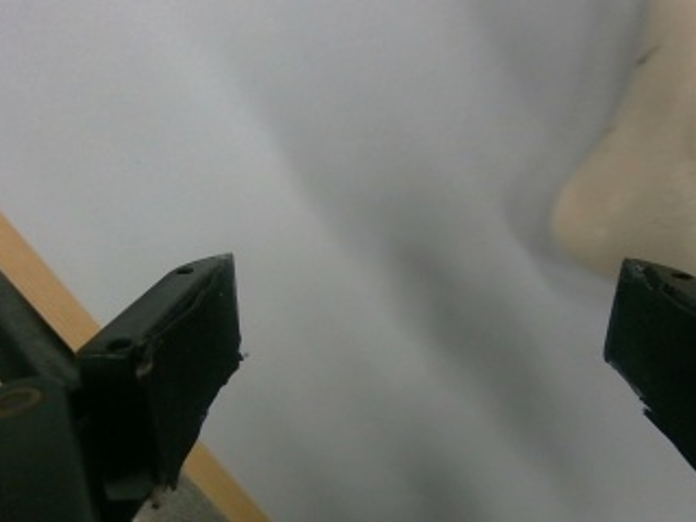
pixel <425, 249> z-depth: 15.8 centimeters.
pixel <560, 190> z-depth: 14.8 centimeters.
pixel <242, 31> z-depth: 14.8 centimeters.
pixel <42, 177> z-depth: 16.7 centimeters.
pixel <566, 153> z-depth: 14.5 centimeters.
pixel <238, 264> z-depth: 16.7 centimeters.
